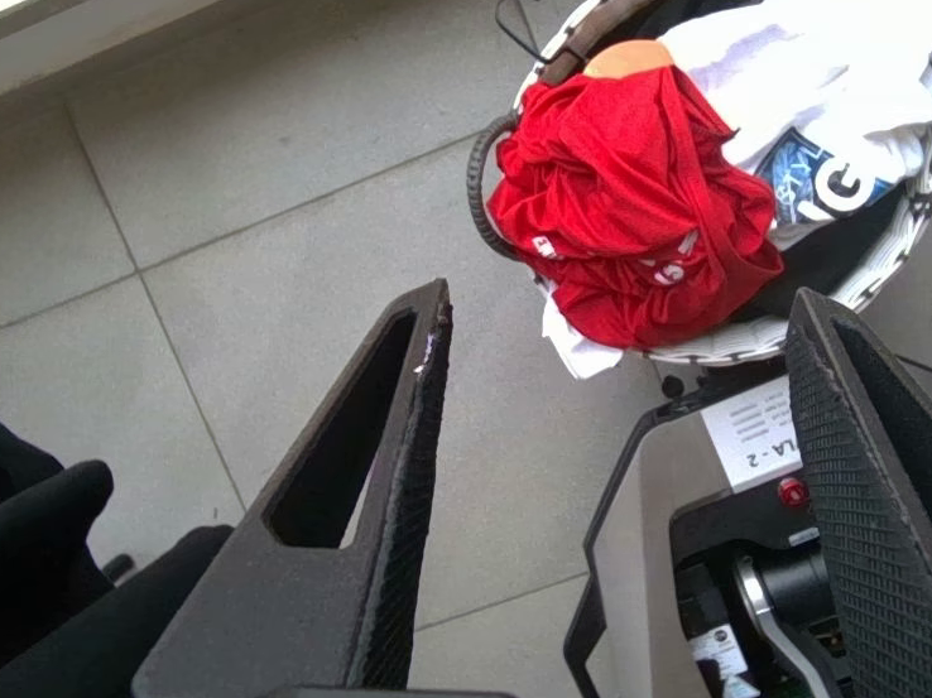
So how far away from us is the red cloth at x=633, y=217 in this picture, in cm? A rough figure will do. About 66 cm from the camera.
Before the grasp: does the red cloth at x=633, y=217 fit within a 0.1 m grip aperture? no
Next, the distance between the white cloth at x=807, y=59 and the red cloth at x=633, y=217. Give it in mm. 244 mm or so.
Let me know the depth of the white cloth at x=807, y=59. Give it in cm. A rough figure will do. The depth is 74 cm.
